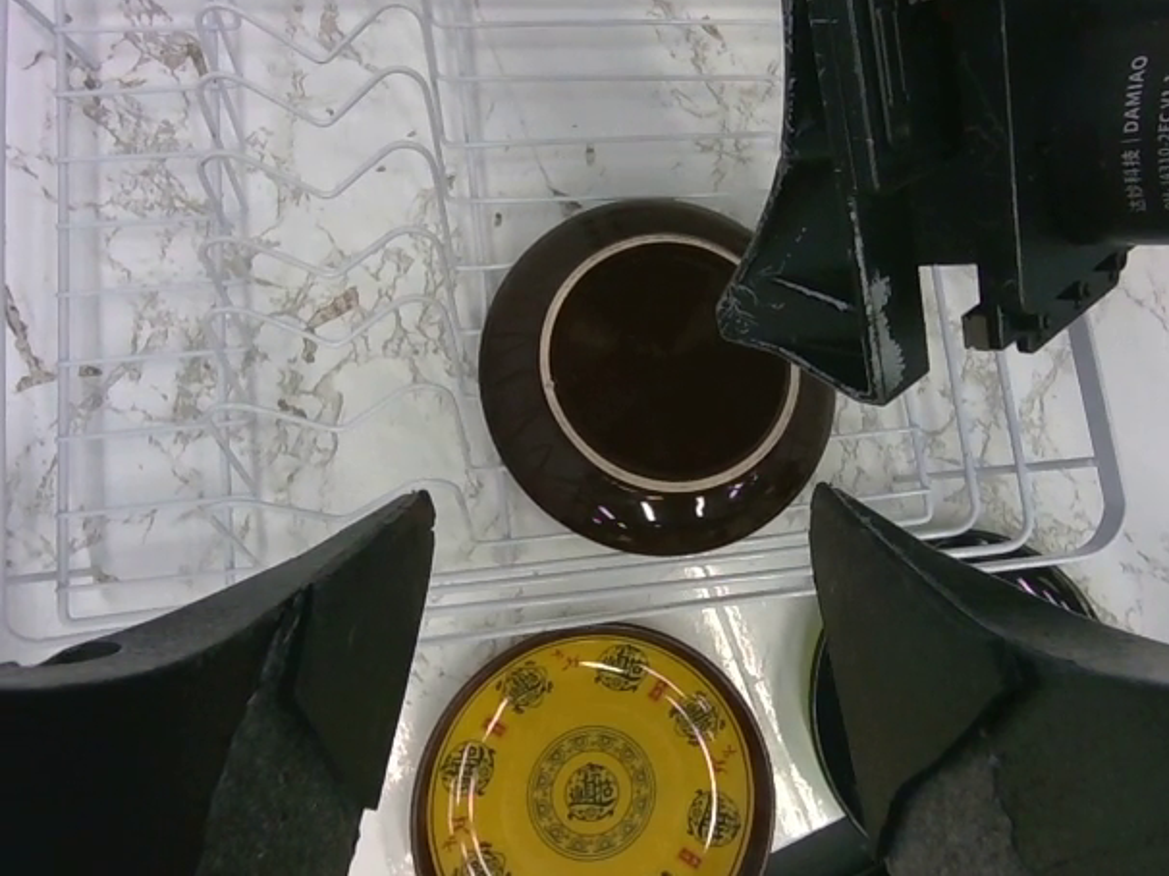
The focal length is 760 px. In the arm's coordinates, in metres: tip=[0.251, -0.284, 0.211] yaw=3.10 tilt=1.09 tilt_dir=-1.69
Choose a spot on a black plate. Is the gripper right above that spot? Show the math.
Black plate: pixel (662, 437)
Spot straight below the gripper: (557, 547)
Offset right in the picture ≈ 0.039 m
Offset up in the picture ≈ 0.043 m
Picture right, in the arm's axes = (cos(yaw), sin(yaw)) = (cos(3.10), sin(3.10)) = (-0.999, 0.042)
Picture up, in the arm's axes = (-sin(yaw), cos(yaw)) = (-0.042, -0.999)
Move = offset right × picture right + offset up × picture up = 0.039 × (-0.999, 0.042) + 0.043 × (-0.042, -0.999) = (-0.041, -0.041) m
Goal = tip + move = (0.251, -0.284) + (-0.041, -0.041) = (0.210, -0.325) m
Distance to move = √((-0.041)² + (-0.041)²) = 0.058 m
Lined up (within 0.02 m)? 0.058 ≥ 0.02, so no
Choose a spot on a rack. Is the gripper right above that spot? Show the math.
Rack: pixel (290, 161)
Spot straight below the gripper: (557, 547)
Offset right in the picture ≈ -0.128 m
Offset up in the picture ≈ 0.177 m
Picture right, in the arm's axes = (cos(yaw), sin(yaw)) = (cos(3.10), sin(3.10)) = (-0.999, 0.042)
Picture up, in the arm's axes = (-sin(yaw), cos(yaw)) = (-0.042, -0.999)
Move = offset right × picture right + offset up × picture up = -0.128 × (-0.999, 0.042) + 0.177 × (-0.042, -0.999) = (0.120, -0.182) m
Goal = tip + move = (0.251, -0.284) + (0.120, -0.182) = (0.371, -0.466) m
Distance to move = √(0.120² + (-0.182)²) = 0.218 m
Lined up (within 0.02 m)? 0.218 ≥ 0.02, so no
